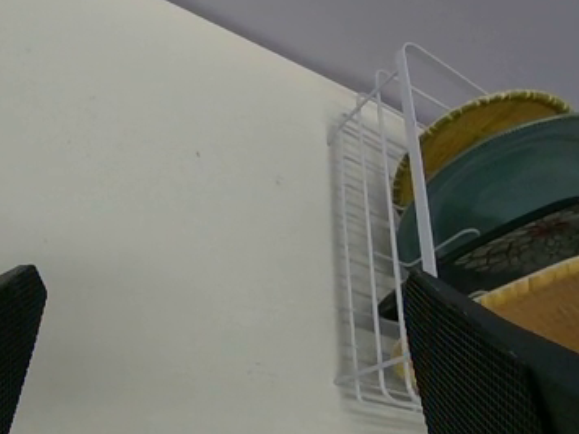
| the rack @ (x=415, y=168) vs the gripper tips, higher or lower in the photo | Higher |
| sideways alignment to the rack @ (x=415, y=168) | Right by 5.2 inches |
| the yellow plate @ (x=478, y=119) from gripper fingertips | 17.7 inches |
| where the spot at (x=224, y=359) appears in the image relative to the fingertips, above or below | Below |
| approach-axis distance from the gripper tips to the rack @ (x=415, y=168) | 9.7 inches |
